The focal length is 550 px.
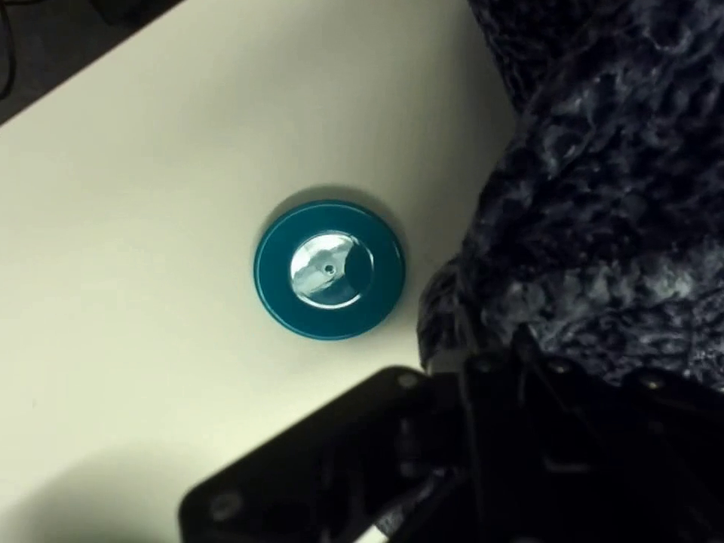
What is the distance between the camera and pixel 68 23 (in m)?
1.053

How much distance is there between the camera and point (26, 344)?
389mm

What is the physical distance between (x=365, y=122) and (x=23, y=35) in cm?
100.6

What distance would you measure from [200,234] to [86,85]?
11.1 centimetres

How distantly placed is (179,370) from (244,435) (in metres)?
0.068

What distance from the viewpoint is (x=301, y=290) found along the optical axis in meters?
0.374

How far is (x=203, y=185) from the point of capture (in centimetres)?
36.0

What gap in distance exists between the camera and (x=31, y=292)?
14.95 inches

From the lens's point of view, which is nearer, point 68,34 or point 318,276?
point 318,276

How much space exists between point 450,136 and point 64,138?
242mm

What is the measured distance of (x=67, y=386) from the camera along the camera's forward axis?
0.398 meters

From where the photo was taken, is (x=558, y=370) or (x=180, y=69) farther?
(x=180, y=69)

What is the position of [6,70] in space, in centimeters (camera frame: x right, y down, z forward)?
(-66.7, -37.8, 106.9)

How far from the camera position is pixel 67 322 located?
386 millimetres

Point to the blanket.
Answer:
(676, 188)

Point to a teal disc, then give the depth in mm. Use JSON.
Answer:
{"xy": [329, 269], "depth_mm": 370}

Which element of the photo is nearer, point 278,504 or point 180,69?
point 278,504

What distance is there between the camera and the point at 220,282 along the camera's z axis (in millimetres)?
378

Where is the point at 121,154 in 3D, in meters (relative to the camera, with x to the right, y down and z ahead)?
(-0.152, -0.074, 0.355)
